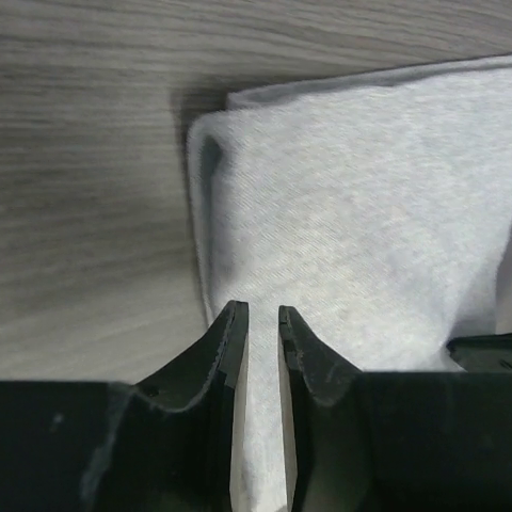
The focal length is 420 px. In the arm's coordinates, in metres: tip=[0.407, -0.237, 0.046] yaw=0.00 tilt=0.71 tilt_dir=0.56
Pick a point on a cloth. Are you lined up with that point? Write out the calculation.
Cloth: pixel (356, 200)
Spot straight below the gripper: (217, 272)
Error right in the picture ≈ 0.077 m
Error up in the picture ≈ 0.014 m
Picture right, in the arm's axes = (cos(yaw), sin(yaw)) = (cos(0.00), sin(0.00)) = (1.000, 0.000)
Picture up, in the arm's axes = (-sin(yaw), cos(yaw)) = (0.000, 1.000)
Move = error right × picture right + error up × picture up = 0.077 × (1.000, 0.000) + 0.014 × (0.000, 1.000) = (0.077, 0.014) m
Target = tip + move = (0.407, -0.237) + (0.077, 0.014) = (0.484, -0.223) m
Length of the move = √(0.077² + 0.014²) = 0.078 m
Lined up (within 0.02 m)? 0.078 ≥ 0.02, so no
